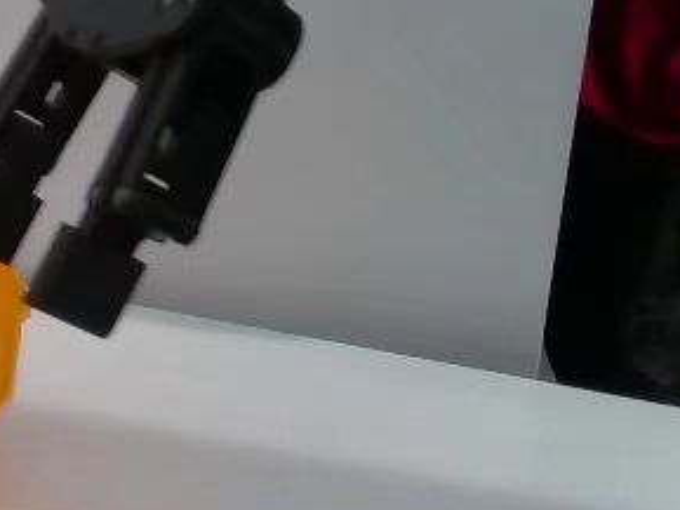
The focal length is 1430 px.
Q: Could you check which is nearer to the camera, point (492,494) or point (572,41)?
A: Point (492,494).
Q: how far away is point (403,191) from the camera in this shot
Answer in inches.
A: 31.3 inches.
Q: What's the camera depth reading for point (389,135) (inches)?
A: 31.1 inches.
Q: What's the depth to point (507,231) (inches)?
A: 31.2 inches.
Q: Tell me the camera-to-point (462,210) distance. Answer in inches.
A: 31.2 inches.
